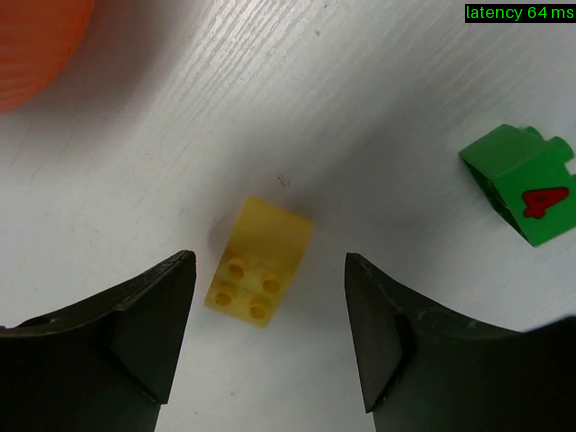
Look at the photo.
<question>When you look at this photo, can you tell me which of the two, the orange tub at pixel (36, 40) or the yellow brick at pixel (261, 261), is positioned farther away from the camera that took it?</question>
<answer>yellow brick</answer>
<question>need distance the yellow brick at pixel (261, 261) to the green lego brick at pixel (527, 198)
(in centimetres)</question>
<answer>9.8</answer>
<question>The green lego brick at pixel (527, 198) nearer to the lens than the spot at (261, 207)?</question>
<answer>yes</answer>
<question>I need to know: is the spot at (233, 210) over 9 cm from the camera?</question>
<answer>yes</answer>
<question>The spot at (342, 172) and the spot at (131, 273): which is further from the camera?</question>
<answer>spot at (131, 273)</answer>
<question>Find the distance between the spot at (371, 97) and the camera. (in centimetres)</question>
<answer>13.4</answer>
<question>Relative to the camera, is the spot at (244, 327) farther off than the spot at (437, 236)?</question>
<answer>yes</answer>
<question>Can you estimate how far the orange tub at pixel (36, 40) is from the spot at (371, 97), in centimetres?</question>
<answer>10.8</answer>
